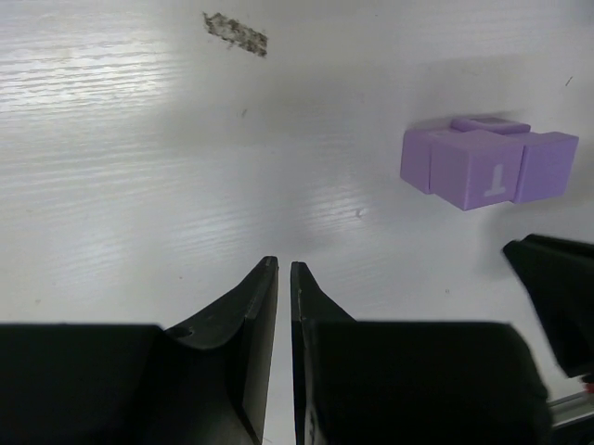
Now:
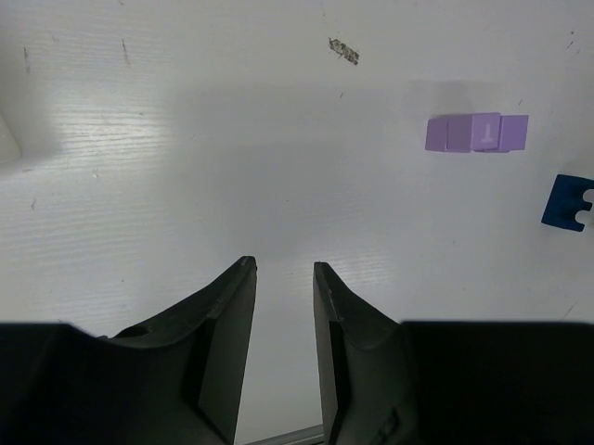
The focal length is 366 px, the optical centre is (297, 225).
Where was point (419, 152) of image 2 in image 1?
[390, 180]
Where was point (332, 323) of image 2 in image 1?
on the gripper
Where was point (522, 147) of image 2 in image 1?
[560, 192]
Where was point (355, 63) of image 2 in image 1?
[261, 54]
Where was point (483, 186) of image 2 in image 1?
[494, 215]
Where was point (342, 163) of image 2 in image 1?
[260, 216]
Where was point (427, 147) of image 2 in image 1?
[402, 175]
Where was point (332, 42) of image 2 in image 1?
[211, 20]
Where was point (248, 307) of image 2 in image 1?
on the gripper
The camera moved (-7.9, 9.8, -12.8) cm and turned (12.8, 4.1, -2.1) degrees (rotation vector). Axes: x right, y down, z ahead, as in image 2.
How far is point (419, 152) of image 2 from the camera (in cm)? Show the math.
Match in image 1: (390, 180)
Lens distortion: small
Without the rotation = (390, 180) rotated by (-12.8, -4.1, 2.1) degrees = (362, 265)
Disparity in y = 265 - 152 = 113 px
Pixels from centre = 265 - 225 = 40 px
Depth = (focal length · move down - pixels from centre · move ahead) / disparity = (366 · 9.8 - 40 · (-12.8)) / 113 = (3586.8 - (-512)) / 113 = 4098.8 / 113 = 36.3 cm
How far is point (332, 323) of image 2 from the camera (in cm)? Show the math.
Match in image 1: it moves with the camera, so can't triangulate
Depth by eye ≈ 8.3 cm
